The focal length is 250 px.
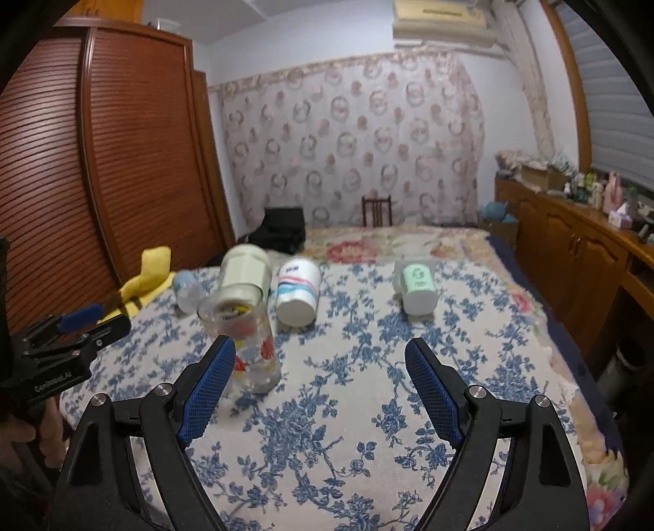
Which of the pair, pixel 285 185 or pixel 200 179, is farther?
pixel 285 185

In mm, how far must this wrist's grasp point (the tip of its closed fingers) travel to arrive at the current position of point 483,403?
86

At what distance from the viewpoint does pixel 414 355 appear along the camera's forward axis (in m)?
0.102

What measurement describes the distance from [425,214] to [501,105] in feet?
4.138

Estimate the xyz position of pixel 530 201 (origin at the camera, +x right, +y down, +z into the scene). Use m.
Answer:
(1.384, -0.457, 1.176)

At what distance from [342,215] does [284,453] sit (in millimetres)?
2082

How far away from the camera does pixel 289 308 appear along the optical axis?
1.046ft

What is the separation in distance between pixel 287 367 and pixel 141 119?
1184 mm

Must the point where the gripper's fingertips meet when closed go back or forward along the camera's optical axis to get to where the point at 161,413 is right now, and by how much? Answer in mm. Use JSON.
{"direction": "back", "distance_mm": 72}

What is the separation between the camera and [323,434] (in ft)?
0.619

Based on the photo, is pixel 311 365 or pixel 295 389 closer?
pixel 295 389

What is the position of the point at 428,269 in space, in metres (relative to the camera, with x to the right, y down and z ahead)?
(0.151, -0.002, 0.329)

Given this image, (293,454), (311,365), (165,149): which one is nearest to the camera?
(293,454)

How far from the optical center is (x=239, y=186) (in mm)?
2203

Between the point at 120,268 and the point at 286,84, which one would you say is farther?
the point at 286,84

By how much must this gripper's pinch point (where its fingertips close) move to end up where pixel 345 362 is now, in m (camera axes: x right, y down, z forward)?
(0.027, 0.065, 0.138)

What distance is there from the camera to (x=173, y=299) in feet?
1.485

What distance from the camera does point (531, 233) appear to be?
120.1 centimetres

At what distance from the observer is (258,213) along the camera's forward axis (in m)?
2.290

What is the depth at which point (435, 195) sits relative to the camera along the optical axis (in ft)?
6.094

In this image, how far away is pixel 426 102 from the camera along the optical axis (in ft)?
5.026

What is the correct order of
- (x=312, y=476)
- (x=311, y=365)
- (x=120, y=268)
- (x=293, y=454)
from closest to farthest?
(x=312, y=476) → (x=293, y=454) → (x=311, y=365) → (x=120, y=268)

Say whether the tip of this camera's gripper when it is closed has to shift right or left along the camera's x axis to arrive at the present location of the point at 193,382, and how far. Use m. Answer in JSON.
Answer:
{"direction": "left", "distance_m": 0.047}

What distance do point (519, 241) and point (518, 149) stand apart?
0.891 meters

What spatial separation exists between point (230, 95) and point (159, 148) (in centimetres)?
138.2

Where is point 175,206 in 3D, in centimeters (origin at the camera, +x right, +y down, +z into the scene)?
(-70.0, -31.3, 105.1)

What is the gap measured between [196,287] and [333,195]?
1.843 meters
